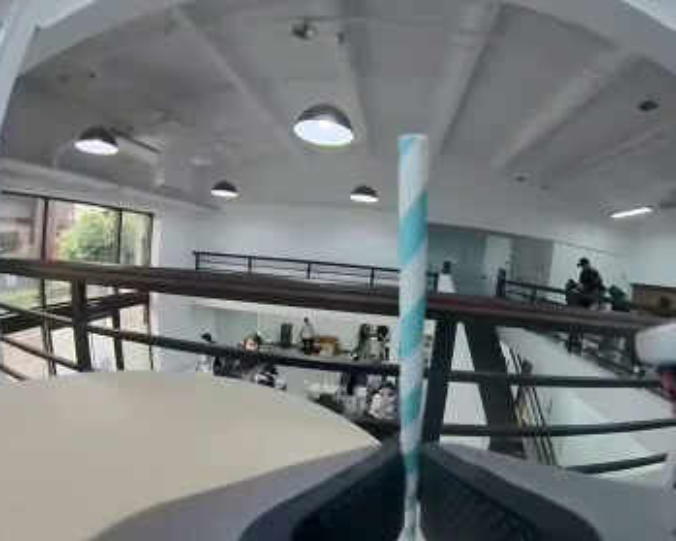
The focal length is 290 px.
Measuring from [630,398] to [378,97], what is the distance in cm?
540.3

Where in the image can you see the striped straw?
[409, 320]

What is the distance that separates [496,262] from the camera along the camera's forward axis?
651.2 centimetres

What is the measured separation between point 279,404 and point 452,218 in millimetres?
6720

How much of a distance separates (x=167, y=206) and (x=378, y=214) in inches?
190.66

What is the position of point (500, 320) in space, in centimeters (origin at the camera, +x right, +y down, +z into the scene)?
(47.8, 14.4, 76.8)

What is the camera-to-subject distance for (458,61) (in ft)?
10.157

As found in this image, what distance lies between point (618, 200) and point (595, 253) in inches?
58.73

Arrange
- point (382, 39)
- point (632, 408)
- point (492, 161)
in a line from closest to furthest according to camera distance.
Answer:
1. point (632, 408)
2. point (382, 39)
3. point (492, 161)

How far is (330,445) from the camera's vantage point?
477mm

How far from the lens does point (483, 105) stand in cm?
400.4

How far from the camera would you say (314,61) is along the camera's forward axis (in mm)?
3564

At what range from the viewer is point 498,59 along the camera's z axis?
2.886 meters

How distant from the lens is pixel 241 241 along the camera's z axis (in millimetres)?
7563

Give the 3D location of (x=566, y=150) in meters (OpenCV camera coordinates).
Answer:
(4.129, -2.439, 4.316)

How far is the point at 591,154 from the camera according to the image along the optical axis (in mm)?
4098

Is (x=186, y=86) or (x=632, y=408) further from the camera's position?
(x=186, y=86)

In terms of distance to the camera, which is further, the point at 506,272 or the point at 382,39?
the point at 506,272
